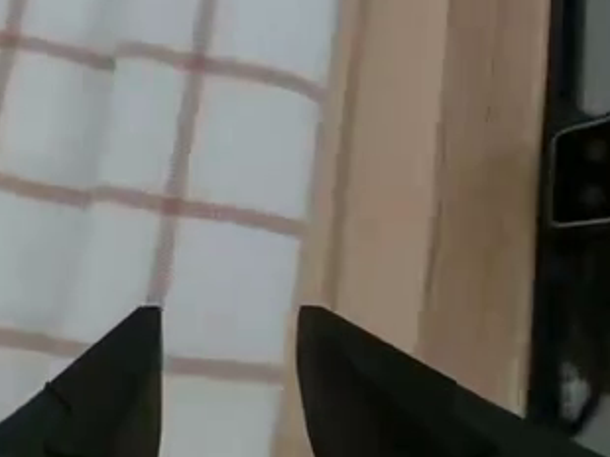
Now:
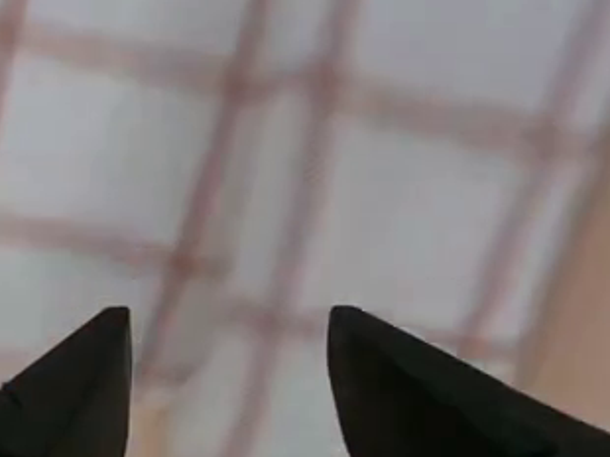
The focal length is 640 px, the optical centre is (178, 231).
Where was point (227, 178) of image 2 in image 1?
[82, 307]
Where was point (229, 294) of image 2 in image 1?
hidden
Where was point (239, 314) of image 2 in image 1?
hidden
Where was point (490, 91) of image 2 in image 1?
[275, 227]
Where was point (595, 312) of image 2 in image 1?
hidden
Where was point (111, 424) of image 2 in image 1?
on the gripper
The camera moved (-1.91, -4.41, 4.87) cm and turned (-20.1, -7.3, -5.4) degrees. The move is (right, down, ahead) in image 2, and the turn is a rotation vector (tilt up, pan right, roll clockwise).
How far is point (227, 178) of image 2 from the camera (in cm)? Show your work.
In image 1: (82, 307)
Lens distortion: small
With the camera's turn undone = (82, 307) rotated by (20.1, 7.3, 5.4) degrees = (168, 74)
Shift in y = 74 - 178 = -104 px
Pixels from centre = 74 - 231 = -157 px
Depth = (focal length × move down - pixels from centre × move ahead) / shift = (640 × (-4.41) - (-157) × 4.87) / (-104) = (-2822.4 - (-764.59)) / (-104) = -2057.81 / (-104) = 19.8 cm
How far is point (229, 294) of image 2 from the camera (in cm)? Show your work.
In image 1: hidden, so can't triangulate
Depth ≈ 20.7 cm
